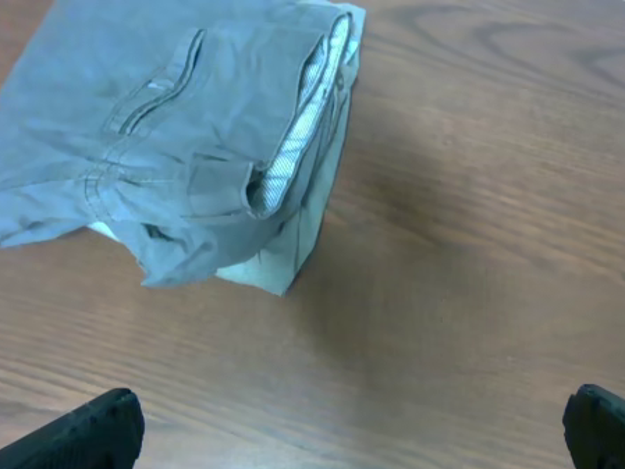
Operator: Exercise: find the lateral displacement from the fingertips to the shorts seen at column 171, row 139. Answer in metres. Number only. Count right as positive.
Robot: -0.131
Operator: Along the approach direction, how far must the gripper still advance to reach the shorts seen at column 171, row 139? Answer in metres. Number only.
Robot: 0.252
